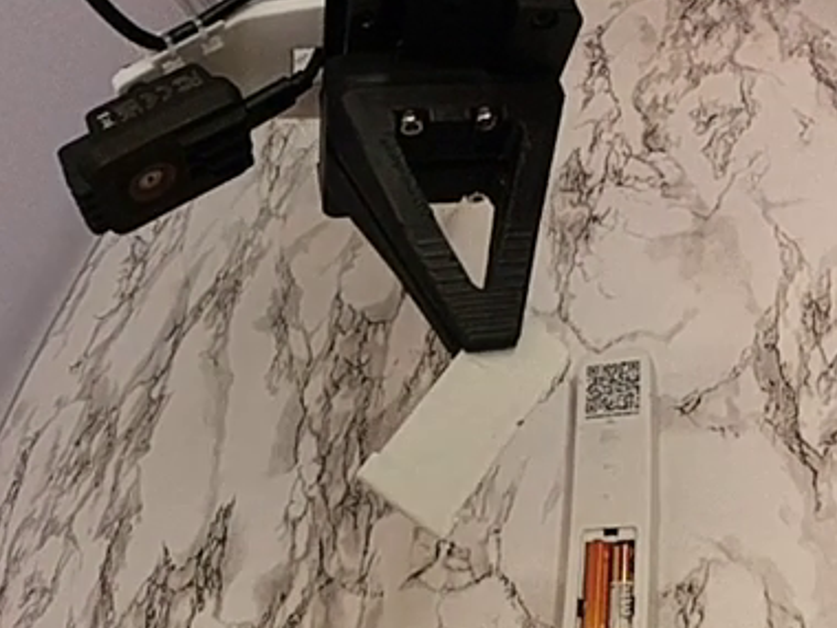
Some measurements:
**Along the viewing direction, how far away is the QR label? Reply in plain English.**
The QR label sits 0.332 m from the camera.

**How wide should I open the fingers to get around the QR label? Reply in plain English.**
Edge to edge, the QR label spans 0.025 m.

